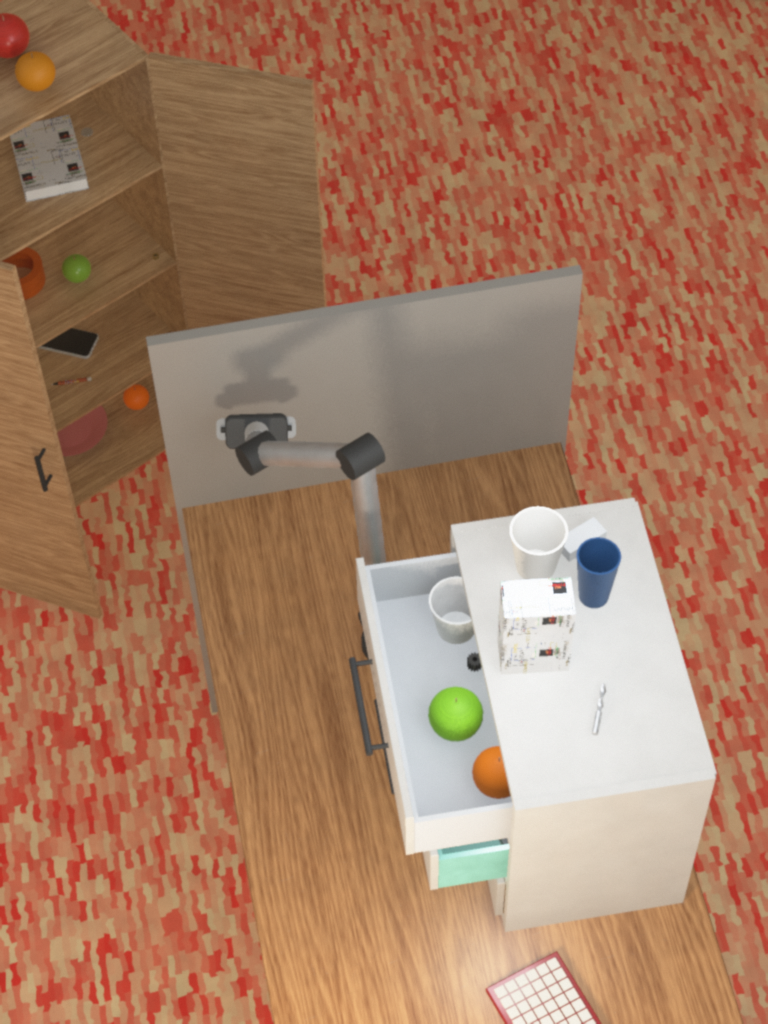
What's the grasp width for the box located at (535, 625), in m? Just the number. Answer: 0.11
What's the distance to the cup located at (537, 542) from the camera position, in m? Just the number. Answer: 3.11
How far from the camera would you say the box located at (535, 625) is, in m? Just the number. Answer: 2.89
